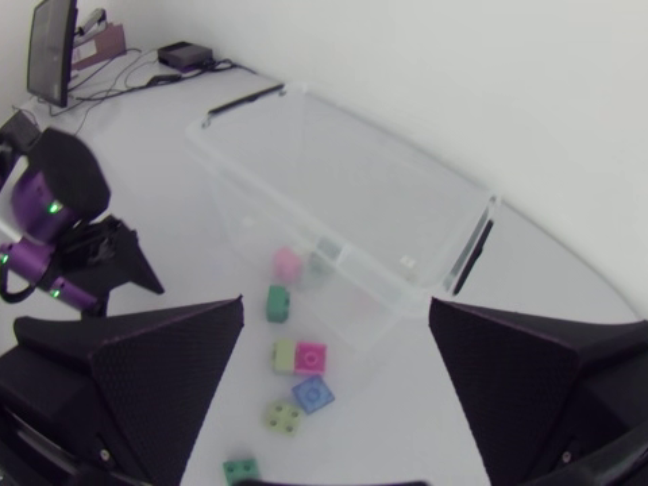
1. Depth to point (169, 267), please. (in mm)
374 millimeters.
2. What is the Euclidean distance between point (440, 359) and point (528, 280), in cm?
Around 22.1 centimeters.
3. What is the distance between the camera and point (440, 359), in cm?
I'd estimate 32.9 centimeters.
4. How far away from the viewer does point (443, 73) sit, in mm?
About 475 millimeters.
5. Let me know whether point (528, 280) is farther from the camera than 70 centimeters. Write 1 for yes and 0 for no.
0
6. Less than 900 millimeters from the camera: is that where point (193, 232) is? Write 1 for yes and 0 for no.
1
